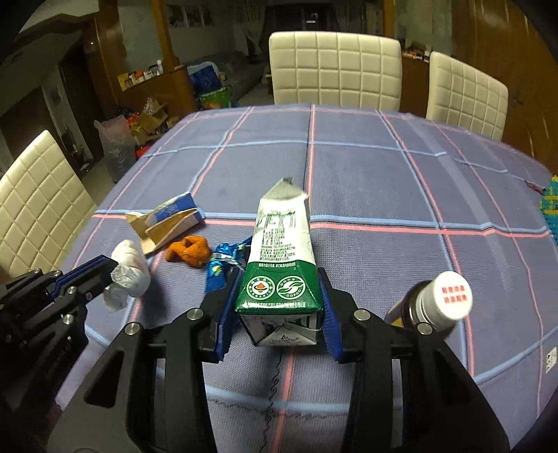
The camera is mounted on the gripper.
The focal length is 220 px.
[INFO] direct distance the white cap near (443, 301)–the green-and-white milk carton near (283, 244): 9.6 centimetres
[INFO] direct distance point (211, 103)–point (304, 201): 264.2 centimetres
[INFO] direct distance point (301, 270)–point (168, 97): 244.1 centimetres
[INFO] direct distance point (364, 149)–point (141, 125): 235.8 centimetres
[INFO] the green-and-white milk carton near (283, 244) distance from viewpoint: 11.9 centimetres
